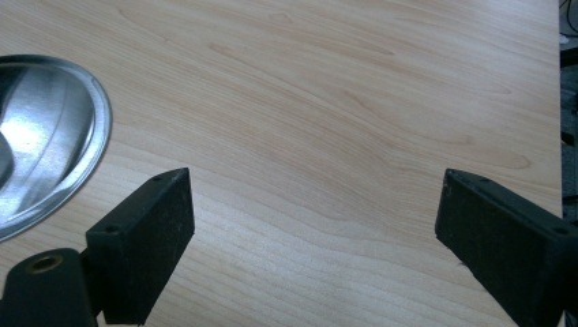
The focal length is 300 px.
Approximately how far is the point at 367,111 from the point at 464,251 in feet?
0.50

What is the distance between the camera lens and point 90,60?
0.742 ft

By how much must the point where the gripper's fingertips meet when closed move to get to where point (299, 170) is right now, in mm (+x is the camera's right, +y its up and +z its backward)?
(-1, 4, -83)

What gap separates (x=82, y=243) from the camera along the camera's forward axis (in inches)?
6.58

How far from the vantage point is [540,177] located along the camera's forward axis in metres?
0.20

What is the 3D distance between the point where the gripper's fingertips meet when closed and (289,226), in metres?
0.07

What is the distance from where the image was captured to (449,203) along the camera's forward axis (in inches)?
3.51

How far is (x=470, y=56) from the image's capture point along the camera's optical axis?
253 mm

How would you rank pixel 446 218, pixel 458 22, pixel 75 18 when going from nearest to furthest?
pixel 446 218 → pixel 75 18 → pixel 458 22

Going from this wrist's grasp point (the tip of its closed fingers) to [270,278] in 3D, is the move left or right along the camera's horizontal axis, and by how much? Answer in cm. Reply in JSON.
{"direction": "left", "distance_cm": 1.9}

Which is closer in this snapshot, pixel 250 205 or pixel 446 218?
pixel 446 218

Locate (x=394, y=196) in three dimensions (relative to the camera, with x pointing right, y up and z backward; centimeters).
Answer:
(6.9, -2.1, -19.1)

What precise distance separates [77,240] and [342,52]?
229 millimetres

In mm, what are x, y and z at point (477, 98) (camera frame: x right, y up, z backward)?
(151, 52, -233)

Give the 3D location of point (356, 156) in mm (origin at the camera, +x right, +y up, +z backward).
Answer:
(47, 6, -203)

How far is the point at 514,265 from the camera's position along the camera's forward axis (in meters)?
0.07

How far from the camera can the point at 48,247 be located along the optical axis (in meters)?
0.17

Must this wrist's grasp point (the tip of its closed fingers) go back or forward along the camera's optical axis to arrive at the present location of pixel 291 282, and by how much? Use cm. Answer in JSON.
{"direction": "forward", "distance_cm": 5.2}

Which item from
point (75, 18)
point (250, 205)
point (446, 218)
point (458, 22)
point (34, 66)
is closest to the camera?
point (446, 218)

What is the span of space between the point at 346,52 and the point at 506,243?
209 mm

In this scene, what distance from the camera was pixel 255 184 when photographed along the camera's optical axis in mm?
189

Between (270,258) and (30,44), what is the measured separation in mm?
249

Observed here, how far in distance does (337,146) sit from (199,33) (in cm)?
15.1

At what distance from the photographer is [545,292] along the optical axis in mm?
62

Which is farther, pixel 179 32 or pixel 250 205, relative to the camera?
pixel 179 32

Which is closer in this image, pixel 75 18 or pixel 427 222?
pixel 427 222

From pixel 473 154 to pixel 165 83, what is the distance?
23.0 cm
